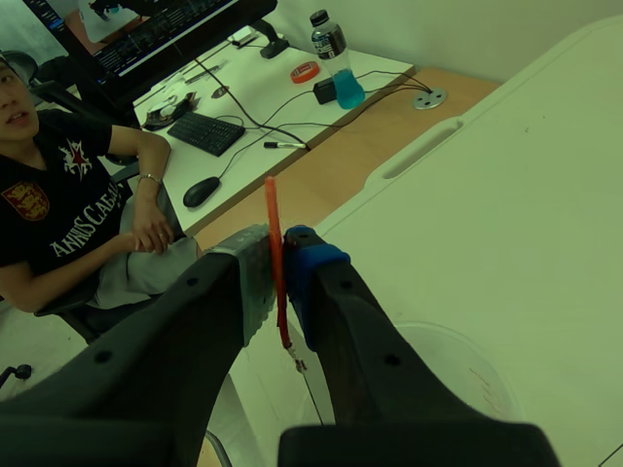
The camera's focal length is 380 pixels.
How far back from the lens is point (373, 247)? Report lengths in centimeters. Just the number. 33.7
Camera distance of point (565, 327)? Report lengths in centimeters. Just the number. 23.5
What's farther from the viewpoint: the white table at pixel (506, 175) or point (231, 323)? white table at pixel (506, 175)
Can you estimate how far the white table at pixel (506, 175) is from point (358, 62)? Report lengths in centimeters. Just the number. 84.4
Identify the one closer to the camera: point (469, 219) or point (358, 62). point (469, 219)
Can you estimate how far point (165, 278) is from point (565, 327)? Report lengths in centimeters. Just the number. 102.2
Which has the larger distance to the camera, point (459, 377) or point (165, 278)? point (165, 278)
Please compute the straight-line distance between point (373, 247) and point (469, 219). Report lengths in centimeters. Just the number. 8.4
